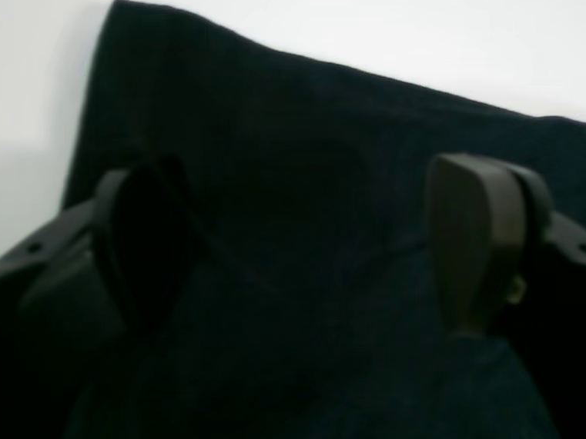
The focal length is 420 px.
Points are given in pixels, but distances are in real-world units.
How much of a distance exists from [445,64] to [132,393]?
0.491 feet

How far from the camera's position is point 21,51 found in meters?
0.137

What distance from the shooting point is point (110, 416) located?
0.372 ft

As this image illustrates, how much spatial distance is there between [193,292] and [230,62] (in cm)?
7.6

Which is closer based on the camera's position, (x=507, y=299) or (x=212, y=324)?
(x=507, y=299)

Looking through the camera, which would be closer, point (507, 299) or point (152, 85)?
point (507, 299)

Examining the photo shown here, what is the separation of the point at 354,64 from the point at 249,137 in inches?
1.88

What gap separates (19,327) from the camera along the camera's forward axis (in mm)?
69

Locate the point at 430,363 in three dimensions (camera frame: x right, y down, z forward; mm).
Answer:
(43, 45, 130)

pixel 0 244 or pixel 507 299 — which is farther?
pixel 0 244

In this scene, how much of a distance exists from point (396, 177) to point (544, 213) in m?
0.073

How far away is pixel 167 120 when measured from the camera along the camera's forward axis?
0.135m

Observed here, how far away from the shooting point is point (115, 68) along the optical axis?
13.5 centimetres

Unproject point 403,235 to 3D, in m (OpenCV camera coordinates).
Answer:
(0.037, 0.005, 0.139)

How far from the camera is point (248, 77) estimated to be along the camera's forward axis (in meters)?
0.141

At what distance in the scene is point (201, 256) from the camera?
0.131 metres

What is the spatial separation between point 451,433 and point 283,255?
0.075 meters

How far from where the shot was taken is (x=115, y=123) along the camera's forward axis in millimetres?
131

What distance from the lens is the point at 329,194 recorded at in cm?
13.9

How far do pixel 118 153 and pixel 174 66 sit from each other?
0.034m

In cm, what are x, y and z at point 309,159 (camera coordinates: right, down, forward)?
(0.6, -2.0, 13.9)
